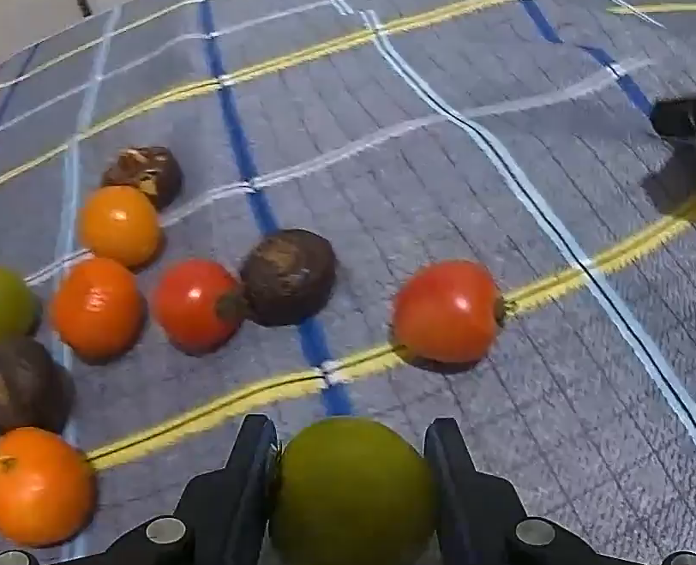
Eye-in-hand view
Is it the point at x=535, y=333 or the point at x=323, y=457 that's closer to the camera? The point at x=323, y=457
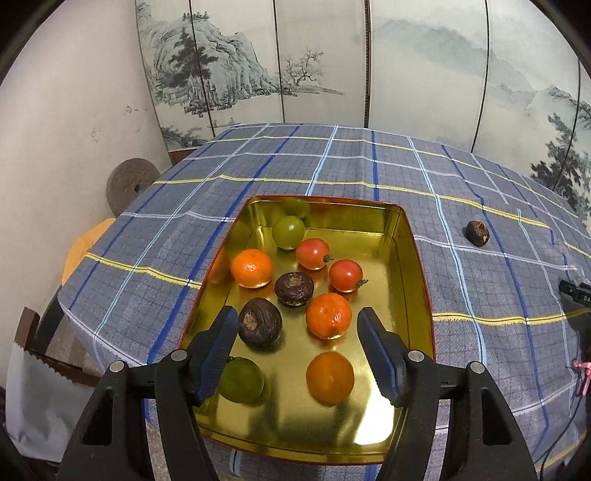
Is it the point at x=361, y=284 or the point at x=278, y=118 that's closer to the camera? The point at x=361, y=284
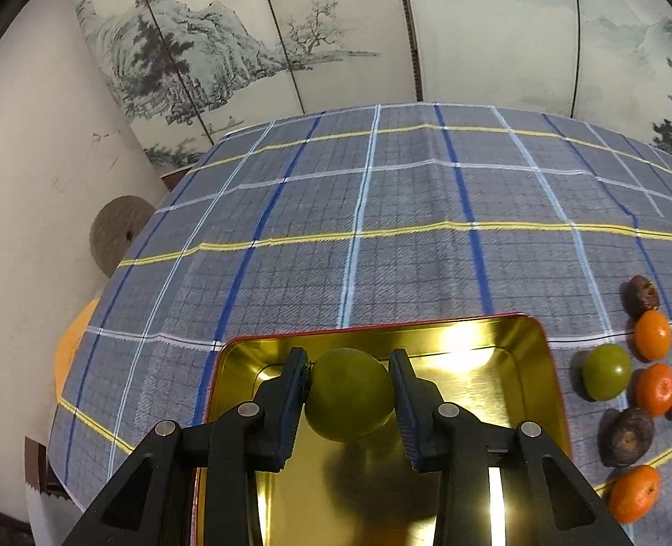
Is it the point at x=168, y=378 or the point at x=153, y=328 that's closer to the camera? The point at x=168, y=378
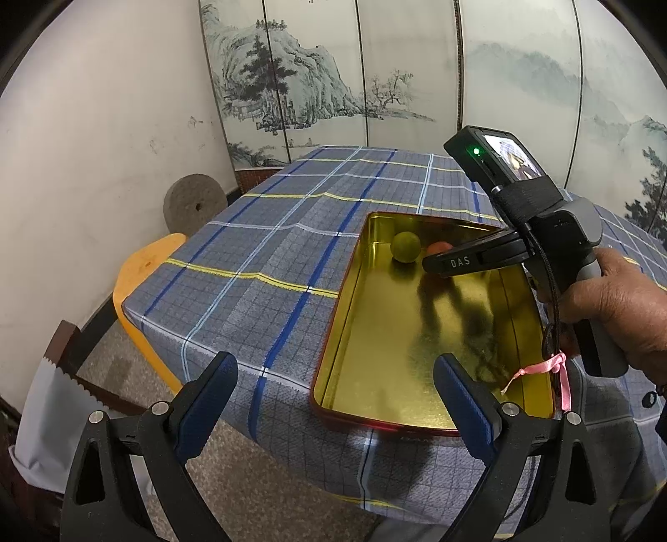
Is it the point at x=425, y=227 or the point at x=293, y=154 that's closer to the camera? The point at x=425, y=227
